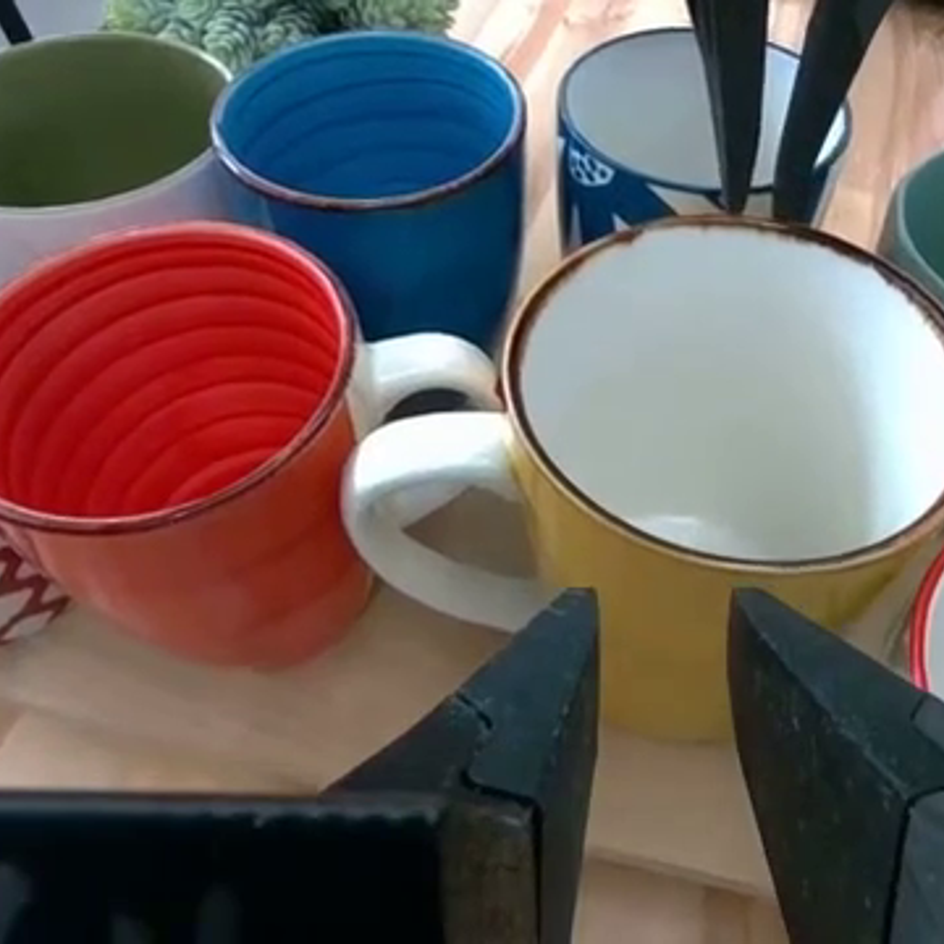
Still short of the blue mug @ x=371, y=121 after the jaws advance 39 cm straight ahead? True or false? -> false
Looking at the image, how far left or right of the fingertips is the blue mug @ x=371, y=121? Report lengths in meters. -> Should be 0.082 m to the left.
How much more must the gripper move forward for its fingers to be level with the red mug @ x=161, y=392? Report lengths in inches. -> Close to 4.6 in.
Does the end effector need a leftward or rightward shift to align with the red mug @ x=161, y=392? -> From what I can see, left.
